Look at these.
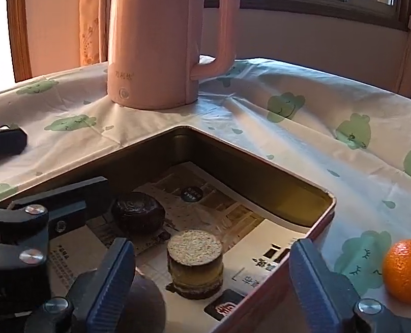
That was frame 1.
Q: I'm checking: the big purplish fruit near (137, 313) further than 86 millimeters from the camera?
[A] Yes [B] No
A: [A]
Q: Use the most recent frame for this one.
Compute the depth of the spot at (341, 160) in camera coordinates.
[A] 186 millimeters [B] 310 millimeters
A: [B]
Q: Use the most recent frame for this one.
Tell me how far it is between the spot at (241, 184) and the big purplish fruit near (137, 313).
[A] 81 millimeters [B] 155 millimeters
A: [B]
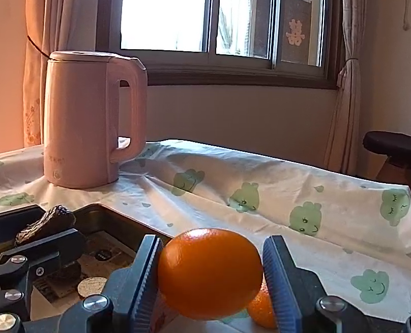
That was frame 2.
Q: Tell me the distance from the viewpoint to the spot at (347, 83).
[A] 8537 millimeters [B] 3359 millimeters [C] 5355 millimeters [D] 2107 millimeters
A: [D]
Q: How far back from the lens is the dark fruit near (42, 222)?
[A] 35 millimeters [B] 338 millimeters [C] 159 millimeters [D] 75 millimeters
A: [C]
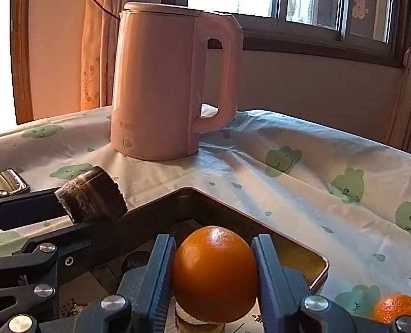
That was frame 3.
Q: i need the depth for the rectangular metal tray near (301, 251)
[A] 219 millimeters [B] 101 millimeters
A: [A]
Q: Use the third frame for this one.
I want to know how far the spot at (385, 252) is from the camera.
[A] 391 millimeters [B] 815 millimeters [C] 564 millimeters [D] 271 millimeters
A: [D]
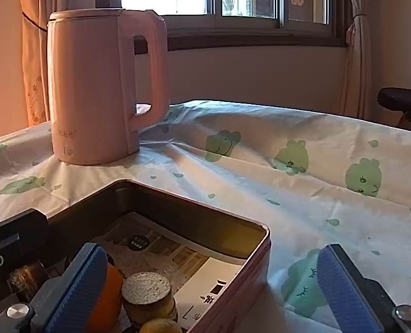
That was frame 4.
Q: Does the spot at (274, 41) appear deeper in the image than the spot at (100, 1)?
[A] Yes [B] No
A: [A]
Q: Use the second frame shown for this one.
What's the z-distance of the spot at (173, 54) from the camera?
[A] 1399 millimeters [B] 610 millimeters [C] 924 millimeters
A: [A]
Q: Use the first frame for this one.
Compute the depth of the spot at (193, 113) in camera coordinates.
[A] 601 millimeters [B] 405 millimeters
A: [B]
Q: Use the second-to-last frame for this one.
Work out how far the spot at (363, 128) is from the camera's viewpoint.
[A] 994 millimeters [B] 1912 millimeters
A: [B]
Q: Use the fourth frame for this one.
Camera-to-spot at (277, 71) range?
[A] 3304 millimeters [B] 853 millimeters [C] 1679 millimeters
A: [C]
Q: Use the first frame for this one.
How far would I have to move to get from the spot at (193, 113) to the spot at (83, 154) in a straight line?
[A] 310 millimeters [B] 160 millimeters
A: [B]
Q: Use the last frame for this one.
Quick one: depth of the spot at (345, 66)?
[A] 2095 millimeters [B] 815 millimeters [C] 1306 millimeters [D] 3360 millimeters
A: [A]
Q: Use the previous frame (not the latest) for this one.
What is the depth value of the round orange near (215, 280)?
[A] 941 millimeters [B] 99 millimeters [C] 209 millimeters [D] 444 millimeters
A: [B]
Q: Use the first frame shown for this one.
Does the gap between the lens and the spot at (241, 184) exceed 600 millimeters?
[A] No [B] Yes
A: [A]
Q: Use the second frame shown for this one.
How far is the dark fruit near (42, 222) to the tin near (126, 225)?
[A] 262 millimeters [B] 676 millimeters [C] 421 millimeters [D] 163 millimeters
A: [D]
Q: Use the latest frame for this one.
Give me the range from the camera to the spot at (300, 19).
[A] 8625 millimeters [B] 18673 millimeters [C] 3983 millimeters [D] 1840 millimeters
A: [D]
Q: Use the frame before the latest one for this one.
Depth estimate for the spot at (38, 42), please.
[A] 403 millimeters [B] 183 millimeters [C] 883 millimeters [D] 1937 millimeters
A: [C]
